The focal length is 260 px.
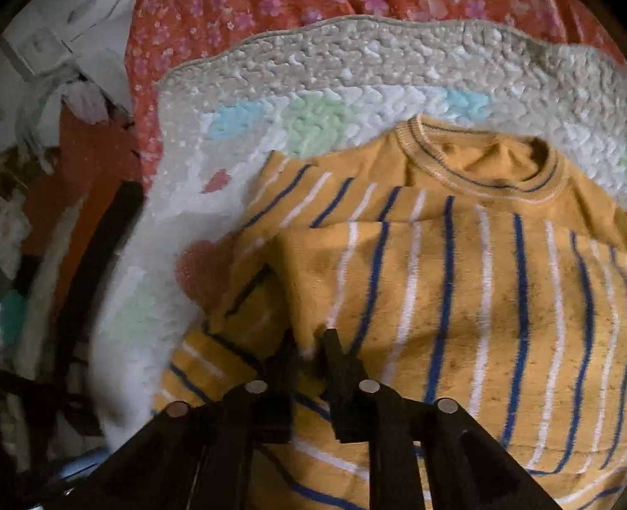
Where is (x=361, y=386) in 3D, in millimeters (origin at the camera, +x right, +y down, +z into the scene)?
(16, 43, 76)

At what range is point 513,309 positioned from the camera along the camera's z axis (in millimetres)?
93

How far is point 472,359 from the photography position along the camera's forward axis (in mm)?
89

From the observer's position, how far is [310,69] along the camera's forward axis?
0.238 metres

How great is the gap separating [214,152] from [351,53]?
22.3 centimetres

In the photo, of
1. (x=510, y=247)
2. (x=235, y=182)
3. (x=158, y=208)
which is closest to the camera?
(x=510, y=247)

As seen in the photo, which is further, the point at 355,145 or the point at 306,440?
the point at 355,145

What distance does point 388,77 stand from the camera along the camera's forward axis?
209 millimetres

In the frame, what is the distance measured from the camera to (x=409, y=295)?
116 mm

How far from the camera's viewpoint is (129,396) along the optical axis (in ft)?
0.528

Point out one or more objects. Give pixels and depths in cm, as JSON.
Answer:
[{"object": "white quilted mat", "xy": [352, 65], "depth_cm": 21.8}, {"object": "dark curved bar", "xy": [96, 274], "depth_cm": 100.0}, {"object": "small yellow sweater", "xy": [456, 274], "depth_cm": 11.3}]

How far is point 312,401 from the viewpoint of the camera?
0.104 meters

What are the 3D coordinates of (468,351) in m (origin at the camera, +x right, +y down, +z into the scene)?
(0.069, 0.041, 0.092)

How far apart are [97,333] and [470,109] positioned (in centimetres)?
51.4

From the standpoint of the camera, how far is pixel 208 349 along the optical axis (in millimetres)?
152

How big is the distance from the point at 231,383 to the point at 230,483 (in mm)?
104

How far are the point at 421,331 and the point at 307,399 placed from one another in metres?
0.061

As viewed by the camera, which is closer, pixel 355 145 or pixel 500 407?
pixel 500 407
